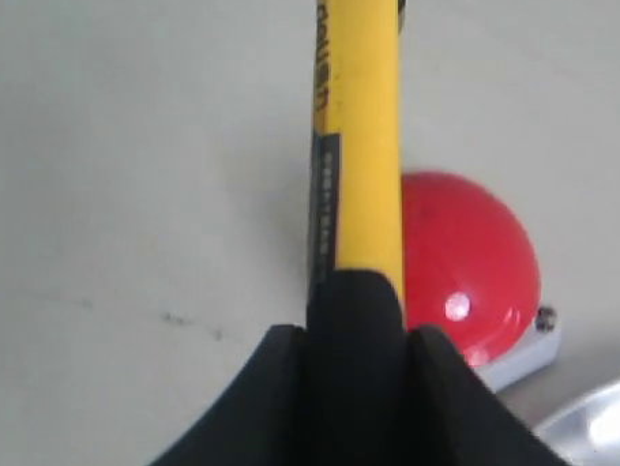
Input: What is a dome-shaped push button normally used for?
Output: Pressing to trigger something
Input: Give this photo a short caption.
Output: Yellow stick beside a red dome
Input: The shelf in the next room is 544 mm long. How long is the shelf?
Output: The shelf is 544 mm long.
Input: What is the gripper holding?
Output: A yellow stick-like object with dark lettering
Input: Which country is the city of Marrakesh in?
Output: Morocco
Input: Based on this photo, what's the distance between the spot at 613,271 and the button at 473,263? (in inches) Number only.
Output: 3.9
